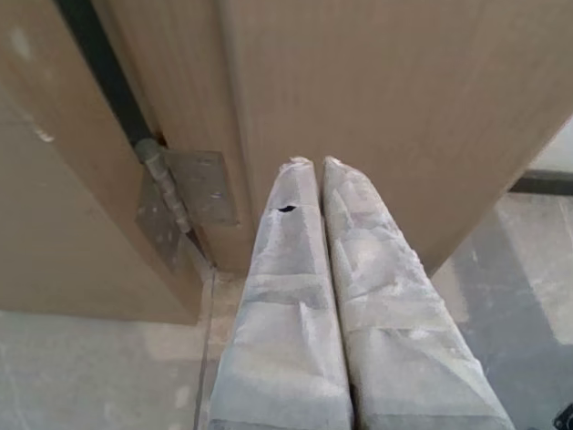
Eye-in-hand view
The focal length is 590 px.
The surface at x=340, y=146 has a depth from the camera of 37.9 centimetres.
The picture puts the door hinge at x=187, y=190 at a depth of 49.4 centimetres.
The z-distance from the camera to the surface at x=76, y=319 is 70.5 centimetres.
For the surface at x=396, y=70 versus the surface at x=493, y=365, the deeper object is the surface at x=493, y=365.
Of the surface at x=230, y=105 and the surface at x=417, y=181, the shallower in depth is the surface at x=230, y=105.
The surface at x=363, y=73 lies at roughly 30.4 centimetres from the camera.
